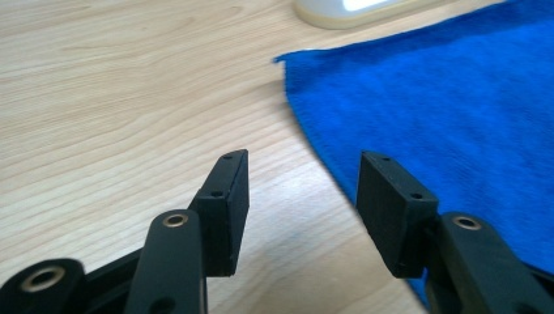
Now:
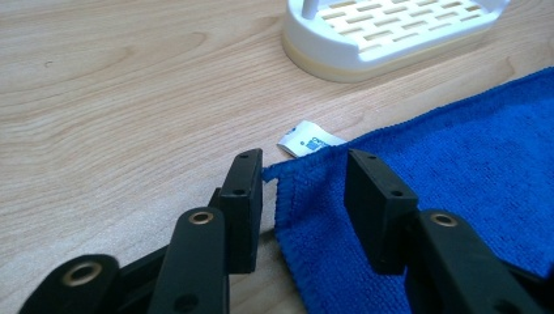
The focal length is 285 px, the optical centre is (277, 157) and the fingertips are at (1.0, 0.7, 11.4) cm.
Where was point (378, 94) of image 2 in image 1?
[363, 35]
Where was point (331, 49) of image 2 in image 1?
[325, 2]
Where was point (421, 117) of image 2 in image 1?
[388, 38]
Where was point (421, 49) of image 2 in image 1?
[397, 2]
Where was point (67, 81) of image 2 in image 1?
[156, 37]
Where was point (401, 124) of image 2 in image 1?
[371, 42]
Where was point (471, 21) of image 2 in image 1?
out of view
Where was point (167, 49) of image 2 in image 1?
[216, 17]
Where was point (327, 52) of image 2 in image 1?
[321, 4]
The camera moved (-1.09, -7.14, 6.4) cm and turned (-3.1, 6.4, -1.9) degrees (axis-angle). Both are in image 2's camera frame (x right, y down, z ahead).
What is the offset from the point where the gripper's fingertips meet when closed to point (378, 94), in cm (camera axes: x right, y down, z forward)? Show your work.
In image 1: (363, 35)
Lens distortion: small
With the camera's turn undone = (363, 35) rotated by (3.1, -6.4, 1.9) degrees = (335, 22)
Parallax in y = 22 - 94 = -72 px
Pixels from centre = 22 - 157 = -135 px
Depth = (focal length · move down - pixels from centre · move ahead) / parallax = (285 · (-7.14) - (-135) · 6.4) / (-72) = (-2034.9 - (-864)) / (-72) = -1170.9 / (-72) = 16.3 cm
Right of the camera = (x - centre x) · depth / focal length = (378 - 277) · 16.3 / 285 = 5.8 cm
Down from the camera = (y - centre y) · depth / focal length = (94 - 157) · 16.3 / 285 = -3.6 cm
From the fingertips = (right, down, depth) - fingertips = (5.8, -3.6, 16.3) - (1.0, 0.7, 11.4) = (4.8, -4.3, 4.9) cm
Is that point where the fingertips would close? no
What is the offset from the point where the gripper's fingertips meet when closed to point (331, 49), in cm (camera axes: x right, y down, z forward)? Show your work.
In image 1: (325, 2)
Lens distortion: small
With the camera's turn undone = (325, 2) rotated by (3.1, -6.4, 1.9) degrees = (299, -15)
Parallax in y = -15 - 49 = -64 px
Pixels from centre = -15 - 157 = -172 px
Depth = (focal length · move down - pixels from centre · move ahead) / parallax = (285 · (-7.14) - (-172) · 6.4) / (-64) = (-2034.9 - (-1100.8)) / (-64) = -934.1 / (-64) = 14.6 cm
Right of the camera = (x - centre x) · depth / focal length = (331 - 277) · 14.6 / 285 = 2.8 cm
Down from the camera = (y - centre y) · depth / focal length = (49 - 157) · 14.6 / 285 = -5.5 cm
From the fingertips = (right, down, depth) - fingertips = (2.8, -5.5, 14.6) - (1.0, 0.7, 11.4) = (1.8, -6.2, 3.2) cm
Is that point where the fingertips would close? no
